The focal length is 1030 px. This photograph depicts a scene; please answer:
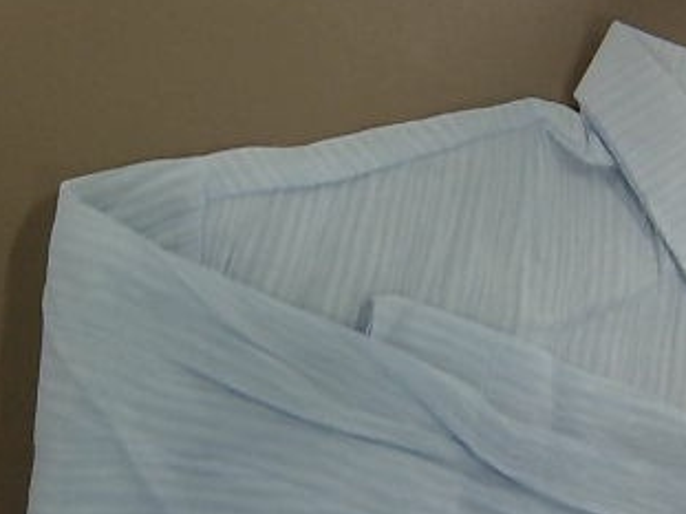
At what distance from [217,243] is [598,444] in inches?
6.15

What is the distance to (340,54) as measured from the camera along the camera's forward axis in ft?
1.229

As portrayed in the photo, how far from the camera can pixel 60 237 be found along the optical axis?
31.7cm

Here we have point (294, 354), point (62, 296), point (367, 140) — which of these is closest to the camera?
point (62, 296)

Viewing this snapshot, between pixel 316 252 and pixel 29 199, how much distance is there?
3.89 inches

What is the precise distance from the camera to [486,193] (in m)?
0.386

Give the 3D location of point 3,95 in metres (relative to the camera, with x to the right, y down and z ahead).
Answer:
(-0.111, -0.052, 0.324)

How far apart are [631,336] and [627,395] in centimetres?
2.2

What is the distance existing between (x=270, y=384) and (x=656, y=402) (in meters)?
0.151

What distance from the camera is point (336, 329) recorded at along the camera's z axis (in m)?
0.351

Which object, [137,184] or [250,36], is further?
[250,36]

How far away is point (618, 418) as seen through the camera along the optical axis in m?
0.389

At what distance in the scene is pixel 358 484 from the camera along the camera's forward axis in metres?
0.343

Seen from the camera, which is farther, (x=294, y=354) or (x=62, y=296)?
(x=294, y=354)

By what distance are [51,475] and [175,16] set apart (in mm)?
160

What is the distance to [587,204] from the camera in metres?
0.403

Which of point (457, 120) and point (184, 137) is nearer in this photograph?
point (184, 137)

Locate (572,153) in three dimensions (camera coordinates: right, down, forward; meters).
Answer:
(0.087, -0.040, 0.400)

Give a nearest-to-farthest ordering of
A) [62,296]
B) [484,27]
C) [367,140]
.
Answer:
[62,296] → [367,140] → [484,27]

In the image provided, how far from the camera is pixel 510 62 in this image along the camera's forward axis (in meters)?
0.402

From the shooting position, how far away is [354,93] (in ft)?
1.226

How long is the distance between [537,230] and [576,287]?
2.6 centimetres

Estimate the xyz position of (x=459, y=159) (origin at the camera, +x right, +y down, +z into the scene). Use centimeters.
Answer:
(4.3, -3.6, 38.4)
